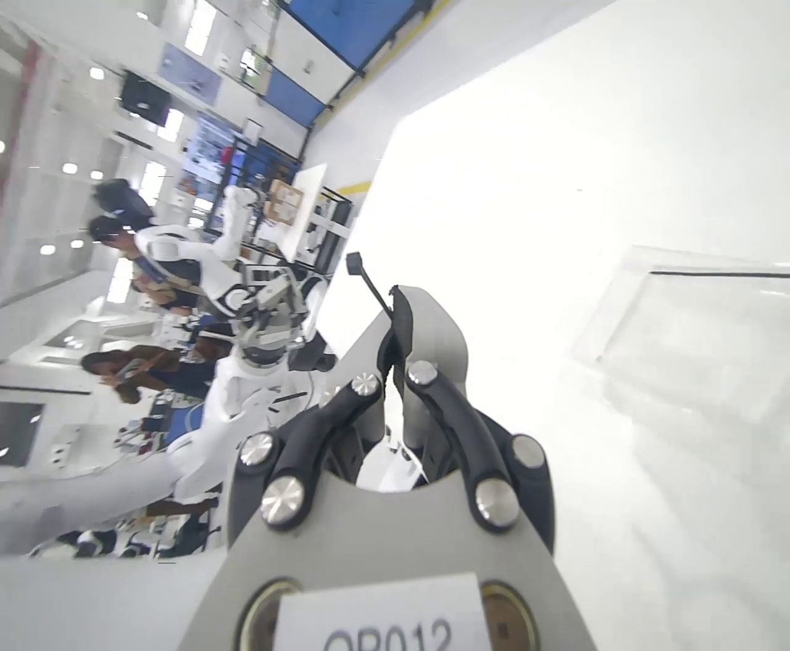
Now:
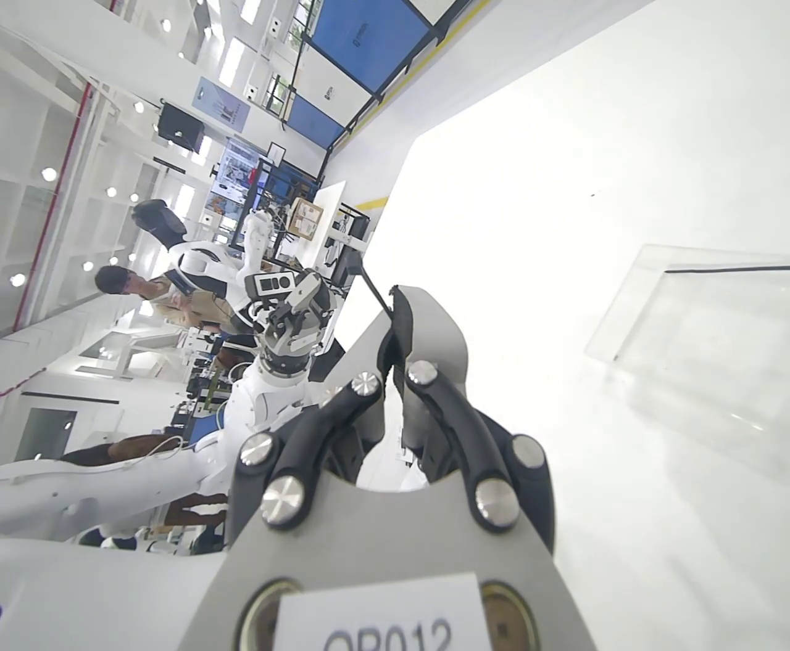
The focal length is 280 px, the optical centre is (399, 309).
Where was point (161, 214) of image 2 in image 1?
[125, 196]
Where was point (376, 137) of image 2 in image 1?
[359, 116]
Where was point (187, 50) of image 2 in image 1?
[149, 11]
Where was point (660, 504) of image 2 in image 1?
[636, 500]
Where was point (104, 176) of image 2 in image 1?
[61, 150]
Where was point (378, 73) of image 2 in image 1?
[360, 46]
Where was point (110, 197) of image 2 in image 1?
[70, 174]
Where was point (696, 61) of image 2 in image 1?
[687, 55]
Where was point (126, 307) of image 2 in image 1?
[94, 293]
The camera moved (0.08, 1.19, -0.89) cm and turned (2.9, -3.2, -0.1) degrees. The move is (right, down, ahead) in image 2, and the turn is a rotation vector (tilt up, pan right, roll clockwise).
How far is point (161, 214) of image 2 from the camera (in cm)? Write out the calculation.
Same point in image 1: (125, 196)
Lens distortion: small
With the camera's turn undone = (125, 196) rotated by (-2.9, 3.2, 0.1) degrees = (159, 217)
Disparity in y = 217 - 214 = 3 px, too small to triangulate
Depth by eye ≈ 148.7 cm
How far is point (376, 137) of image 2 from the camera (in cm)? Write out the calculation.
Same point in image 1: (359, 116)
Lens distortion: small
With the camera's turn undone = (359, 116) rotated by (-2.9, 3.2, 0.1) degrees = (376, 137)
Disparity in x = 376 - 376 = 0 px, too small to triangulate
Depth by eye ≈ 315.0 cm
